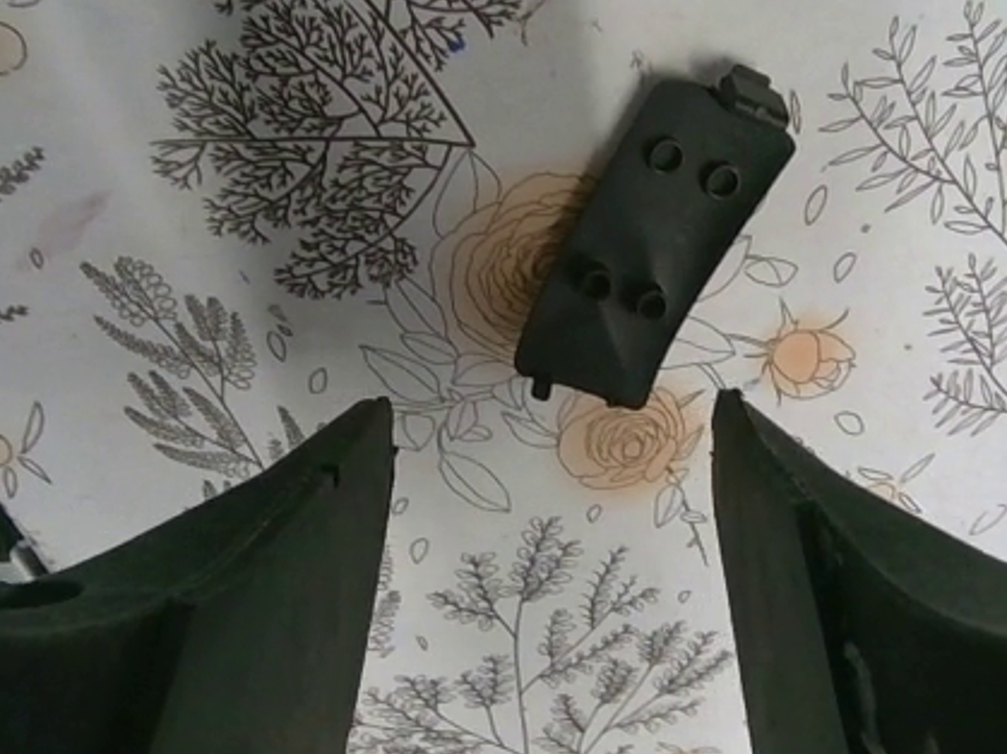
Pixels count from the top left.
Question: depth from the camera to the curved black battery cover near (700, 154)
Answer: 15.4 cm from the camera.

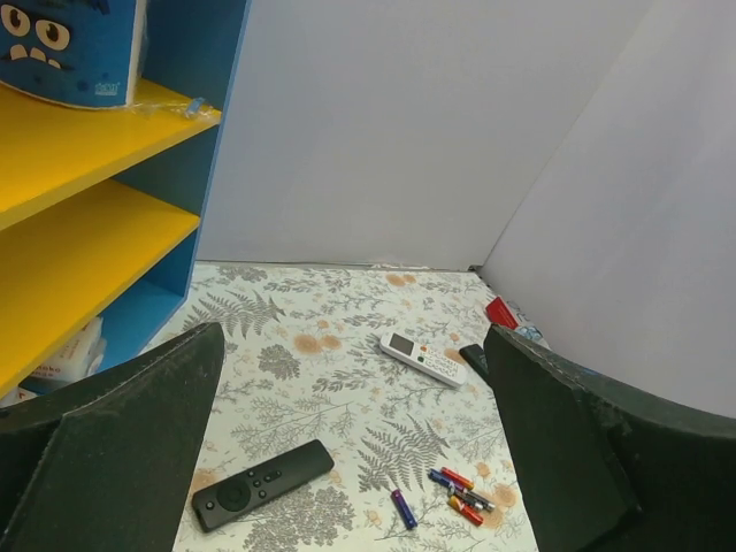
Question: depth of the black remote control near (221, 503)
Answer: 42.0 cm from the camera.

